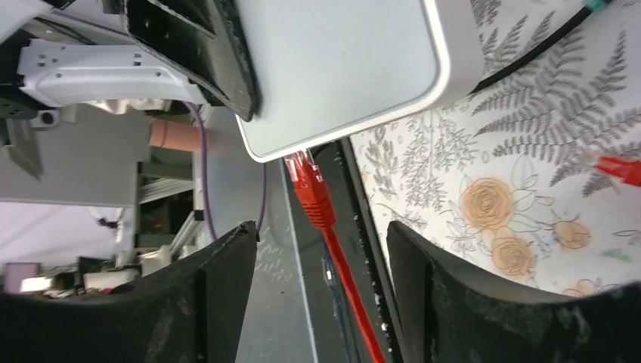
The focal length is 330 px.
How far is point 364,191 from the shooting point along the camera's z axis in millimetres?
357

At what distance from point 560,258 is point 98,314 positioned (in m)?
0.243

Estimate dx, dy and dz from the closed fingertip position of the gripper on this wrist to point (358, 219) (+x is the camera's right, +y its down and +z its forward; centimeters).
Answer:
(3.9, 1.9, 21.0)

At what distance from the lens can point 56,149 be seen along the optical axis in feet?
6.195

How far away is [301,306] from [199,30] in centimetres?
36.6

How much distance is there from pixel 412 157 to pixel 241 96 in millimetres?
209

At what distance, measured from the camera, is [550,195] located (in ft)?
0.699

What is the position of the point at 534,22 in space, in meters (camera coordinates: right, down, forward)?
(0.151, -0.117, 0.231)

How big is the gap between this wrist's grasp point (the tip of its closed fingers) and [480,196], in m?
0.159

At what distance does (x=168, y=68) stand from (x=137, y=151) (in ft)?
6.906

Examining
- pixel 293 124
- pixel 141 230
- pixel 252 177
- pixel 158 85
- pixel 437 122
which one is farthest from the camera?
pixel 141 230

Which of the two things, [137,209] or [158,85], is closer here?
[158,85]

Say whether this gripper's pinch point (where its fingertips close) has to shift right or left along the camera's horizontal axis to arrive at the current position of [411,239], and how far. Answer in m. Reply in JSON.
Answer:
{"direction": "right", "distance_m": 0.031}

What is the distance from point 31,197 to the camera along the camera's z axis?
173.3cm

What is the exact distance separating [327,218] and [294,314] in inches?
13.00

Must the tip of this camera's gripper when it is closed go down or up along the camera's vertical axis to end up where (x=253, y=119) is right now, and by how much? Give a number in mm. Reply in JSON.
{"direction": "up", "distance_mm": 48}

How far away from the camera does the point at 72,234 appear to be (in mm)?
2711

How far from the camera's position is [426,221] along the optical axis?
0.288 m

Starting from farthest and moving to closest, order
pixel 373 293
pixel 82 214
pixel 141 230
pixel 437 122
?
pixel 82 214
pixel 141 230
pixel 373 293
pixel 437 122

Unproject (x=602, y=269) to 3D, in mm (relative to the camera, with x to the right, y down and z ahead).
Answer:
(162, 49, 188)

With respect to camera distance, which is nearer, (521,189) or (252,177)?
(521,189)

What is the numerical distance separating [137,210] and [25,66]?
189.9cm

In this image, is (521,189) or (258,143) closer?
(258,143)

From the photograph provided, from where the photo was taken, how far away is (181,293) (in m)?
0.072

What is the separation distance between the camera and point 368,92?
0.100 m

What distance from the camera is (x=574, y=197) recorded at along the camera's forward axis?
20.2 centimetres

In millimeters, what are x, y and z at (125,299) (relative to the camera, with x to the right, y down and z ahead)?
(-34, 20, 56)
